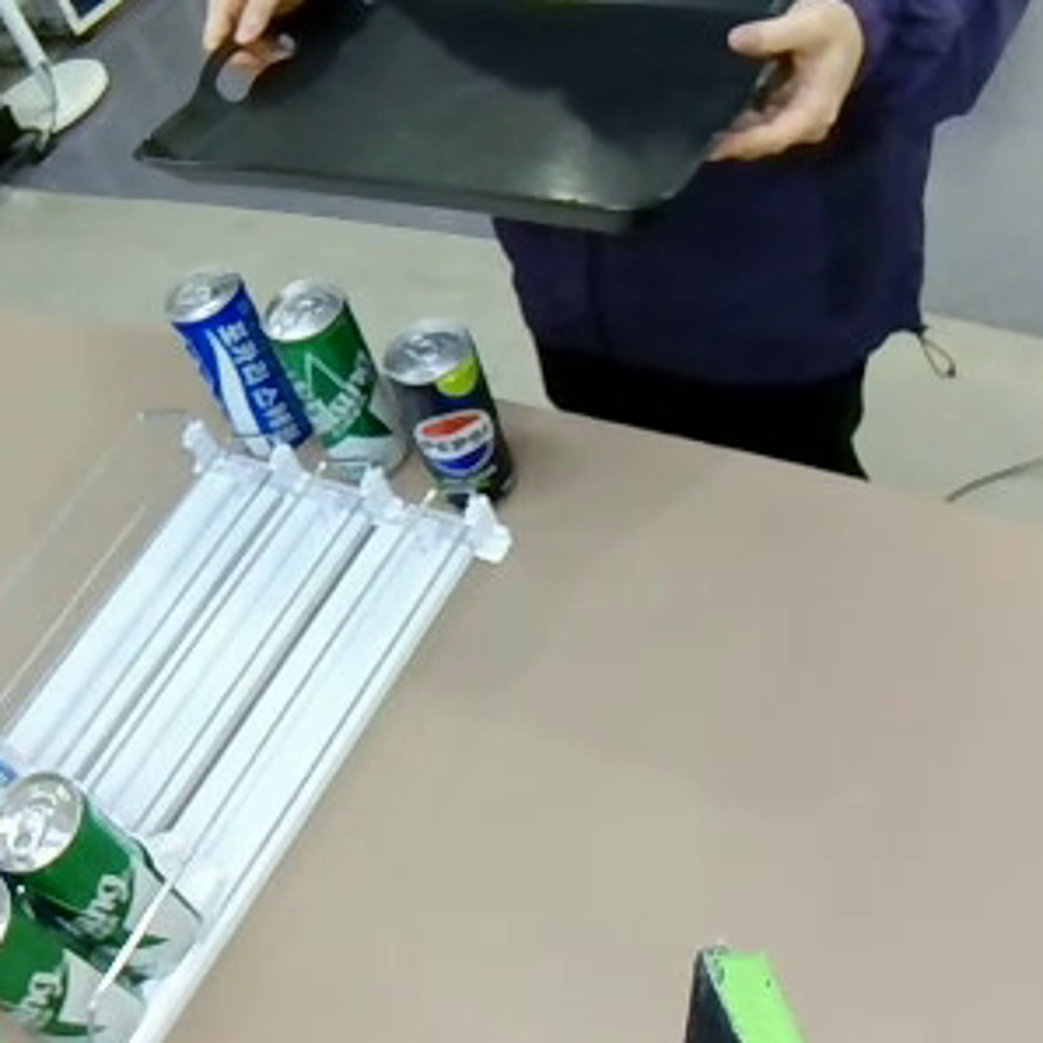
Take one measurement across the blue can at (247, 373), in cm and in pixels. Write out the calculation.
True size ≈ 12.5 cm
Opposite edges: (193, 278), (287, 442)
Apparent size = √((287 - 193)² + (442 - 278)²) = 189 px
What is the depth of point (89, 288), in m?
2.57
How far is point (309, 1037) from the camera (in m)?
0.60
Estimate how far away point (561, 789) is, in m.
0.64
